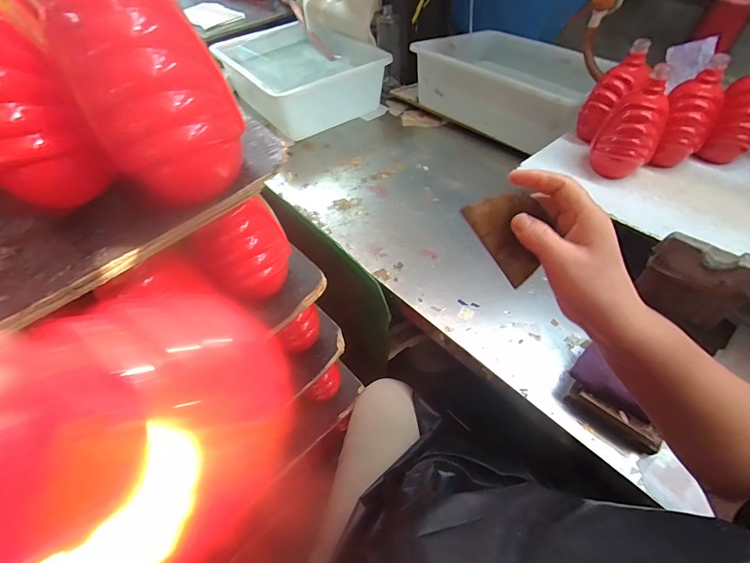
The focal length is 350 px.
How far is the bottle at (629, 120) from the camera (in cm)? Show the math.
Endpoints: (669, 66), (597, 174)
Physical size ~ 22.6 cm
Size in pixels = sqrt((669 - 597)**2 + (174 - 66)**2) = 130 px
Distance from the camera = focal length * physical size / size in pixels = 350 * 22.6 / 130 = 60.8 cm
